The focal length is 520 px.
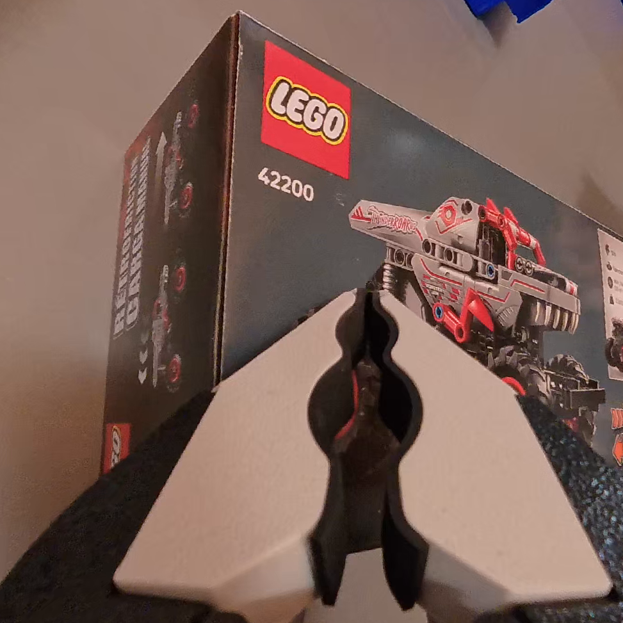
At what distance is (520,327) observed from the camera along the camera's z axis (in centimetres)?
19.2

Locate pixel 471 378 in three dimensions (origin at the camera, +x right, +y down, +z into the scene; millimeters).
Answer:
(32, 14, 98)

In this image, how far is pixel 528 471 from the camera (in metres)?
0.076

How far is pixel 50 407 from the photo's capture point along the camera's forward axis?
0.182m

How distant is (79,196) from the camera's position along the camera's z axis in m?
0.202

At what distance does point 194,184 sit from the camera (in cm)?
14.2

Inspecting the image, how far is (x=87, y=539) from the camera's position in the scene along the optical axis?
0.234ft

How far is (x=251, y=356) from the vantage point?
0.400ft

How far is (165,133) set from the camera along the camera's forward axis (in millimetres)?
168

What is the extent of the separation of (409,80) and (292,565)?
32.3 cm

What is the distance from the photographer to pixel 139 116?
221mm

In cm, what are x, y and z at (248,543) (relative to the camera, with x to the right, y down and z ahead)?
(-0.8, 3.2, 6.9)

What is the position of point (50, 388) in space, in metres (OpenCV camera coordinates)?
(-0.087, 0.027, 0.184)
